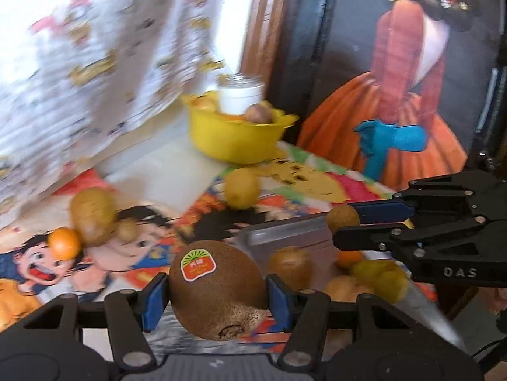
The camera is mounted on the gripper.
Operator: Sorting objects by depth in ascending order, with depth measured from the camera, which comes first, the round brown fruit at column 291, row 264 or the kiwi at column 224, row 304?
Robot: the kiwi
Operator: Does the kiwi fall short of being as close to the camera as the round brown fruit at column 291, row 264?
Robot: no
